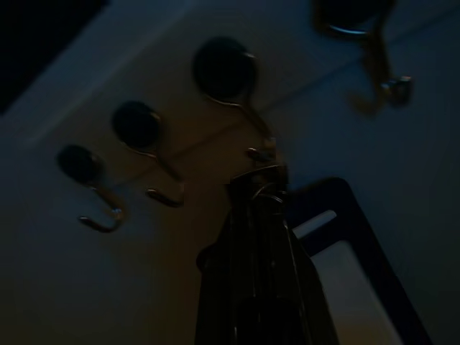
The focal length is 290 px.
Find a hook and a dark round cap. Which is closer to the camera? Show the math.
Hook: at (82, 165), depth ≈ 13.1 cm
Dark round cap: at (134, 125), depth ≈ 11.1 cm
Comparison: 11.1 < 13.1
Closer to the camera: dark round cap
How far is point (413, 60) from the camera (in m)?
0.083
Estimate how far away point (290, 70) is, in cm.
9.1
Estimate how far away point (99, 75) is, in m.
0.107
